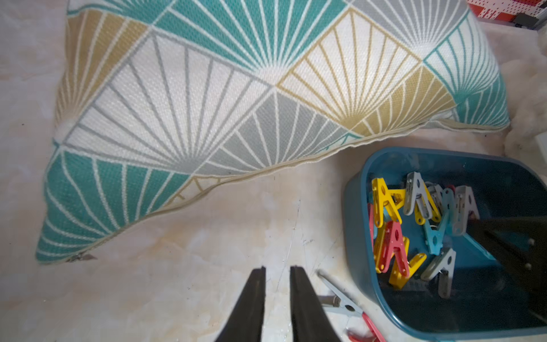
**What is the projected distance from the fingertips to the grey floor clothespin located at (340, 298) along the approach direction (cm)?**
6.3 centimetres

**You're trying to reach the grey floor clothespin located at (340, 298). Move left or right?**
right

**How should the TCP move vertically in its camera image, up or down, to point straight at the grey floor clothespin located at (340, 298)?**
down

